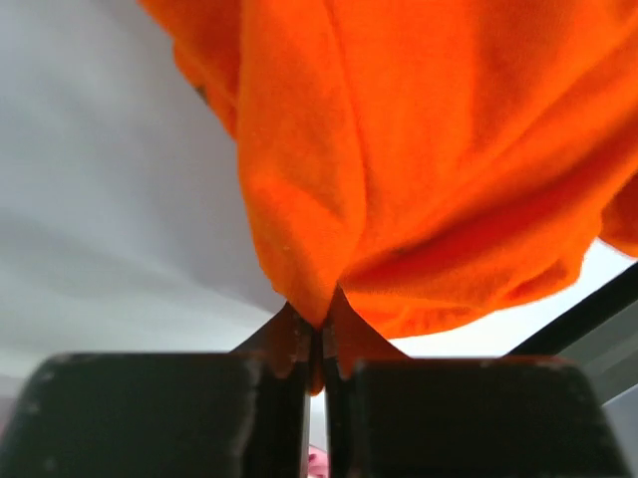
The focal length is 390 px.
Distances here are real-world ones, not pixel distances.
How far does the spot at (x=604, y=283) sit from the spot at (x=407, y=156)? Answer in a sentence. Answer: The distance separating the spot at (x=407, y=156) and the spot at (x=604, y=283) is roughly 175 mm.
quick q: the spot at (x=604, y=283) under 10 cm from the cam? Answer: no
